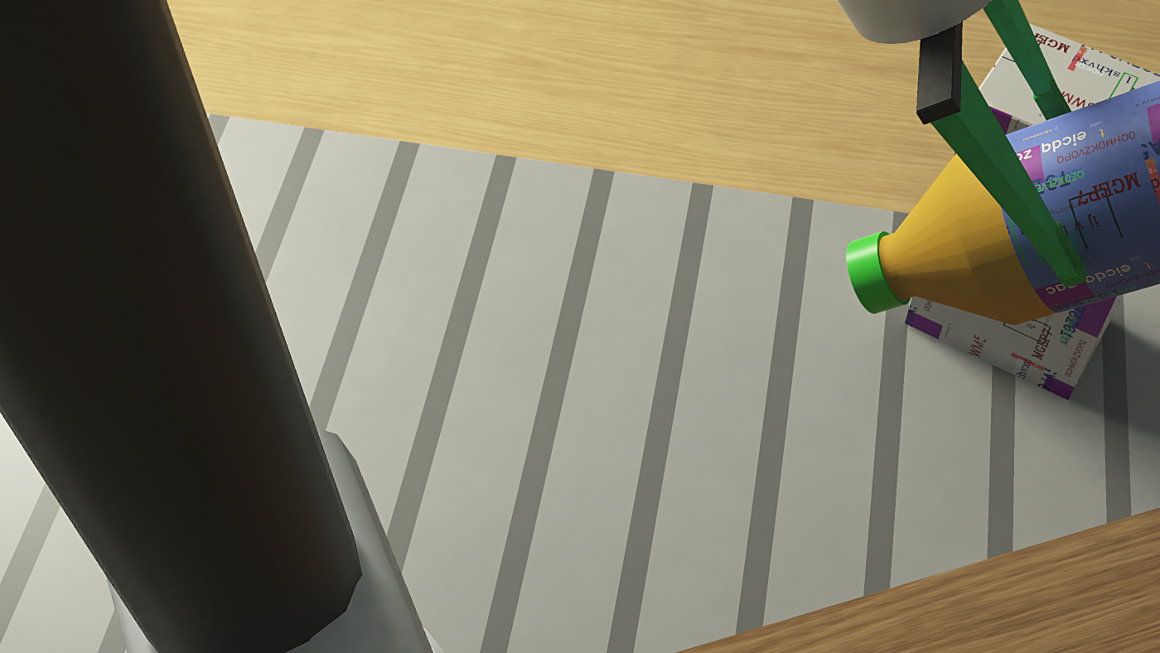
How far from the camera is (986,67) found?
183.3 cm

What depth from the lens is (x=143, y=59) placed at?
327 millimetres

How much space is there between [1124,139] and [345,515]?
11.59 inches

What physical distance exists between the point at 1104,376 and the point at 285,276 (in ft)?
1.402

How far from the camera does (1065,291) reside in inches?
22.22

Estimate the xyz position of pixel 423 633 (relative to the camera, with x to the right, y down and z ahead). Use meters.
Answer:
(-0.056, 0.110, 0.568)

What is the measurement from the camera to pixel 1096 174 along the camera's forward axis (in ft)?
1.780

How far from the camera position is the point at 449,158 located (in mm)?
890

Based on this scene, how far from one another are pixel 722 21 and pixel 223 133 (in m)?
1.072

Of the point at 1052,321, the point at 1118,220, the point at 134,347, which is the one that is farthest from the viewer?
the point at 1052,321

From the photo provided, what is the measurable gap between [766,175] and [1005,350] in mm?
948

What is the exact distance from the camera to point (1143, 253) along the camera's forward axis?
0.545 m

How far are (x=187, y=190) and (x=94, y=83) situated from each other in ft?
0.152

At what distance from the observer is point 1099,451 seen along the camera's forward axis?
2.555 feet

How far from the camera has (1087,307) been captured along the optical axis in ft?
2.439

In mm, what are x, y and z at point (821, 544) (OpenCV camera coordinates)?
(114, 102, 745)

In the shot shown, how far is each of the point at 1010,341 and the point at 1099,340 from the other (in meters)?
0.051

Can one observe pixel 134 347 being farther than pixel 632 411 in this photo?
No

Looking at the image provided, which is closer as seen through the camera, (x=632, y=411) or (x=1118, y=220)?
(x=1118, y=220)

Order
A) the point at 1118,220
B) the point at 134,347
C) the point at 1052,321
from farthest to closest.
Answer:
the point at 1052,321
the point at 1118,220
the point at 134,347

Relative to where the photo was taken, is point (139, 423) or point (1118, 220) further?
point (1118, 220)

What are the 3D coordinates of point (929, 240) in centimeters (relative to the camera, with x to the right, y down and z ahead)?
(12.9, -3.2, 58.4)

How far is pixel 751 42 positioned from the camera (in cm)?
185.2
